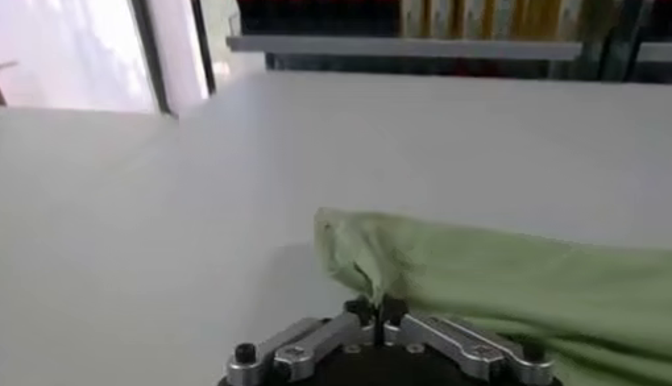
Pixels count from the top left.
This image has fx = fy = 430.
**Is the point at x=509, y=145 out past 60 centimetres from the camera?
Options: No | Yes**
No

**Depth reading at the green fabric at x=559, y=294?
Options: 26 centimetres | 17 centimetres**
26 centimetres

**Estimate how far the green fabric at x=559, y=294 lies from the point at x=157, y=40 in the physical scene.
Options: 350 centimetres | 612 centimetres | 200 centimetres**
200 centimetres

